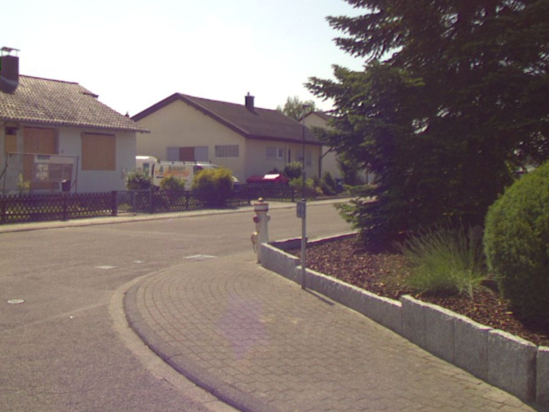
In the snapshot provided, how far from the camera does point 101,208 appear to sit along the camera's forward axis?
871 inches

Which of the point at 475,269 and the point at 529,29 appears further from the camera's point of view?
the point at 529,29

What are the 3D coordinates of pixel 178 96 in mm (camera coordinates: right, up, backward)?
(-6263, 6927, -42620)

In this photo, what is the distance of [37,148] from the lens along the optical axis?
2578 centimetres

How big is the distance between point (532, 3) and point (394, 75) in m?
2.78

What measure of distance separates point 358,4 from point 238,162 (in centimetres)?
2894

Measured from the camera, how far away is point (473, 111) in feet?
34.9

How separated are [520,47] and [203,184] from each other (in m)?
20.2

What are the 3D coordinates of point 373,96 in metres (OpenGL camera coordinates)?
(1.72, 1.91, -12.20)

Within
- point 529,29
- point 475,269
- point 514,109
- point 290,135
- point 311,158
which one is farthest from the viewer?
point 311,158

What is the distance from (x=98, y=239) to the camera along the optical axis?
48.4ft

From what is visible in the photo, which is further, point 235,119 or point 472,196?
point 235,119

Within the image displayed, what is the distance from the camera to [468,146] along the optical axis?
33.2ft

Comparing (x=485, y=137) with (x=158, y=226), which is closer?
(x=485, y=137)

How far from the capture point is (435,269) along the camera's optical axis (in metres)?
8.56

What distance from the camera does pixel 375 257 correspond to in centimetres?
946

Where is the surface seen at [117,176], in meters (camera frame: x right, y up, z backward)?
(-7.30, 1.27, -30.01)

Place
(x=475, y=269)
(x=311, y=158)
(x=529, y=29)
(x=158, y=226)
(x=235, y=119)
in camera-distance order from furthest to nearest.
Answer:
(x=311, y=158), (x=235, y=119), (x=158, y=226), (x=529, y=29), (x=475, y=269)

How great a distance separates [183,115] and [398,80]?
33.8 meters

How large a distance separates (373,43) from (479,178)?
298 cm

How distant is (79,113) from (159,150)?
15619 millimetres

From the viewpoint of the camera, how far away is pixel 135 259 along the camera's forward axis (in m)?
11.5

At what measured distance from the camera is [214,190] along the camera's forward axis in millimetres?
28939
